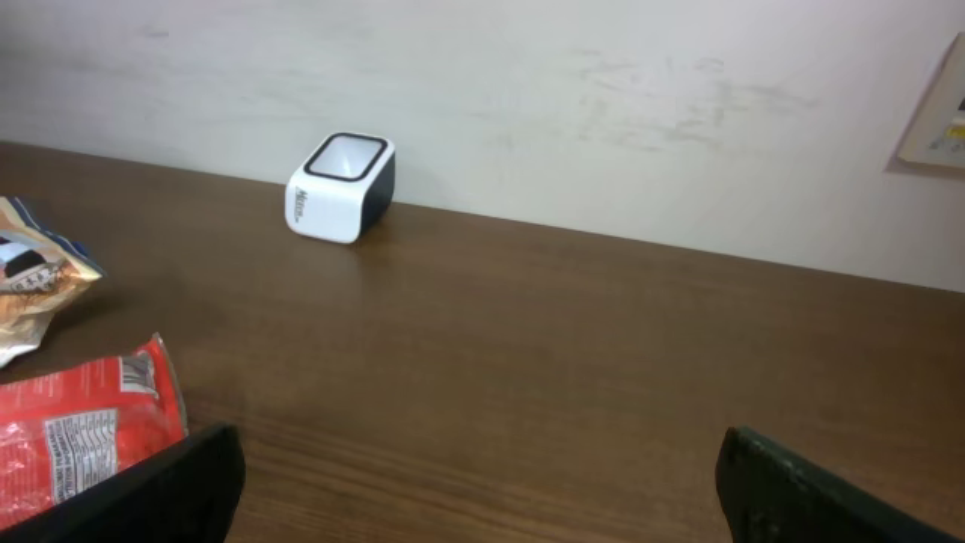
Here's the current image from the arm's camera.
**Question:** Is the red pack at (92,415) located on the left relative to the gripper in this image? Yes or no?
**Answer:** yes

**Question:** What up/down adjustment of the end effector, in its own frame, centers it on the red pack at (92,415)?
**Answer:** Go 0.100 m down.

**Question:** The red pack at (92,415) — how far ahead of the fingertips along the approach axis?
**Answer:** 0.121 m or so.

